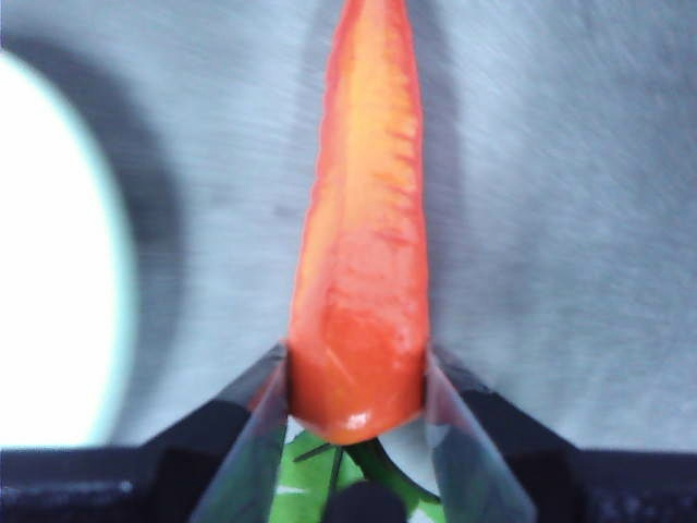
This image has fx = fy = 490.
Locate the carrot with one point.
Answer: (359, 274)
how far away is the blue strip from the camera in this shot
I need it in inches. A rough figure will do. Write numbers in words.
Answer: Blue strip not found
